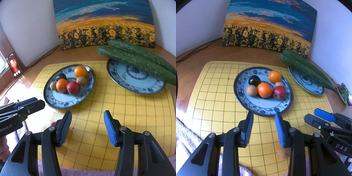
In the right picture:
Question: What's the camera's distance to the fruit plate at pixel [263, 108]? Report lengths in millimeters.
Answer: Roughly 171 millimeters.

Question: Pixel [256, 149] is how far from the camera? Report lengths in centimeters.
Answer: I'd say 11.8 centimeters.

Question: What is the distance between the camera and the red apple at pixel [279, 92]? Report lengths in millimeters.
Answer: The red apple at pixel [279, 92] sits about 176 millimeters away.

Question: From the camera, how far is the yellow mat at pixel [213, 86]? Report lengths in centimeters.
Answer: The depth is 17.3 centimeters.

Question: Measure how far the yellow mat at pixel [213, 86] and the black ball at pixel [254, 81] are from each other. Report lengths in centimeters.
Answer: I'd say 10.2 centimeters.

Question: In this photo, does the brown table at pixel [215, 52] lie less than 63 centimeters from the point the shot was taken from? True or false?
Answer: true

